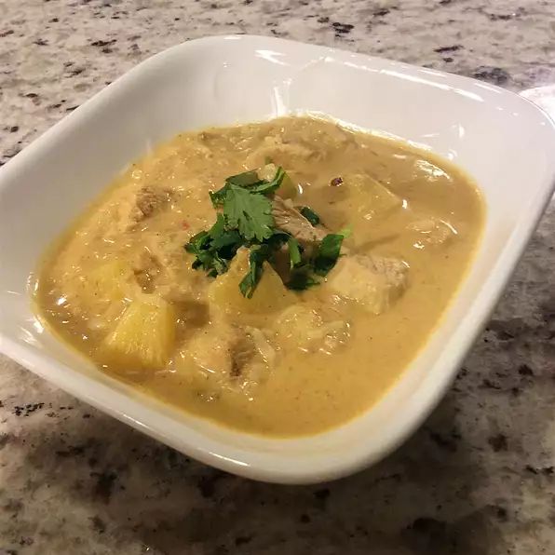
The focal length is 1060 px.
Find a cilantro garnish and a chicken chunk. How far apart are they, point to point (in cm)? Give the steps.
Cilantro garnish: at (258, 235), depth ≈ 28.5 cm
Chicken chunk: at (228, 357), depth ≈ 26.5 cm
Gap across the image ≈ 3.2 cm
Depth gap = 28.5 − 26.5 = 2.0 cm
Distance = √(gap across the image² + depth gap²) = √(3.2² + 2.0²) = 3.8 cm
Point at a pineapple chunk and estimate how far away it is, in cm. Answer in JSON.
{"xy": [261, 295], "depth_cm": 28.0}
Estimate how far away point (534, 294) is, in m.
0.303
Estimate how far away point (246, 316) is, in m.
0.281
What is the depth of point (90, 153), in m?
0.324
